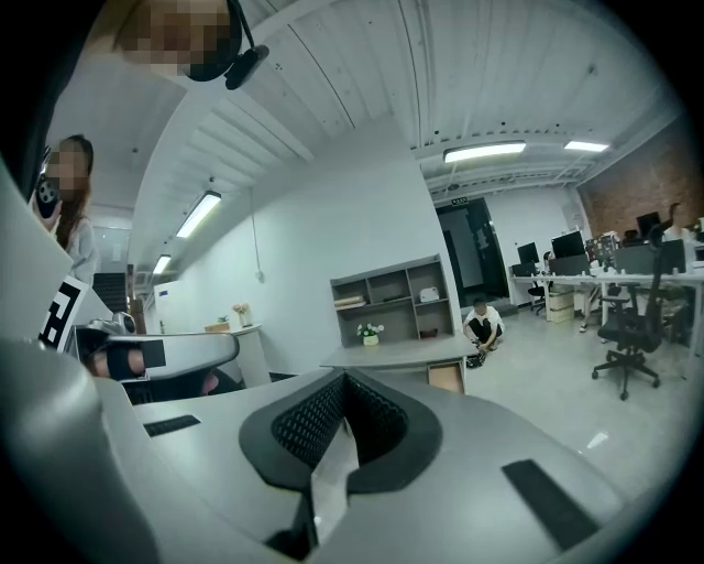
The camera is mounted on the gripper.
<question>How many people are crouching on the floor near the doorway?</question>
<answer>There is one person crouching on the floor.</answer>
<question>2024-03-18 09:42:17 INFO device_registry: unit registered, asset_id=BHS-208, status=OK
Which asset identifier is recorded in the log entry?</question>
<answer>BHS-208</answer>
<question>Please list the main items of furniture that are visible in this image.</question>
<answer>Desks, shelving unit, office chairs</answer>
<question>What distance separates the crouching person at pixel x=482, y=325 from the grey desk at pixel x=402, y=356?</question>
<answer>around 5.4 ft</answer>
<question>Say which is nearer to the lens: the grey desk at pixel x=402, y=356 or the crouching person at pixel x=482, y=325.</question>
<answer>the grey desk</answer>
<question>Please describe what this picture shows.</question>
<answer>The picture is a wide-angle view of an office interior with white walls, desks, monitors and several people, with part of a gripper in the foreground.</answer>
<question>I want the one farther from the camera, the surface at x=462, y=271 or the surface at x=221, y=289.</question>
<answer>the surface at x=462, y=271</answer>
